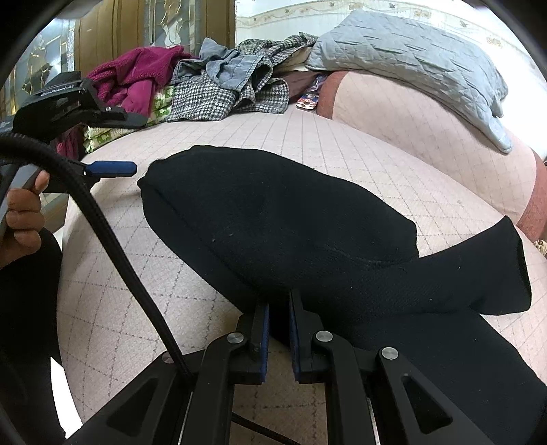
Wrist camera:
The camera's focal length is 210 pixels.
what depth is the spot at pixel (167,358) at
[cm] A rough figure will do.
About 6cm.
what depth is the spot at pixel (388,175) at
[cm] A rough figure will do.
About 31cm.
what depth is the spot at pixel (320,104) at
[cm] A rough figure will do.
About 56cm.
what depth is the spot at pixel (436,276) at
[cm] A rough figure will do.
About 14cm.
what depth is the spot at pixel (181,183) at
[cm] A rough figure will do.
About 16cm.
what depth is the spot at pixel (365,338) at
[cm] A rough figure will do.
About 12cm.
